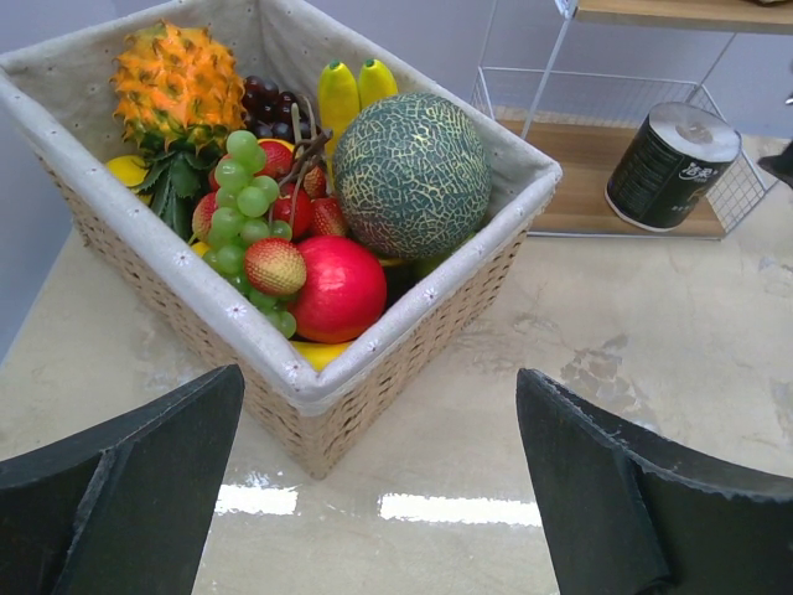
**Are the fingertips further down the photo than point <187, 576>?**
no

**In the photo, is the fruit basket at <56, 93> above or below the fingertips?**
above

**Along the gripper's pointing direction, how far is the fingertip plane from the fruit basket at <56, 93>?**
approx. 28.7 centimeters

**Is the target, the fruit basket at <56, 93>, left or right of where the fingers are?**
left

